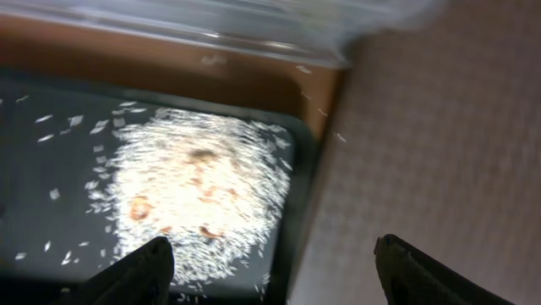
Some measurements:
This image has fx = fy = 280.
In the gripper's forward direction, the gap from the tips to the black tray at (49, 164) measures 0.116 m.
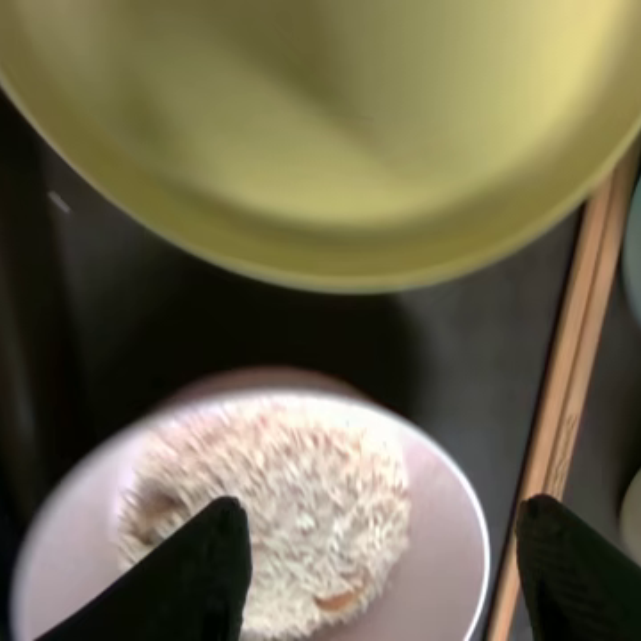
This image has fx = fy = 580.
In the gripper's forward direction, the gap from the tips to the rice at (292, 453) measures 0.072 m.
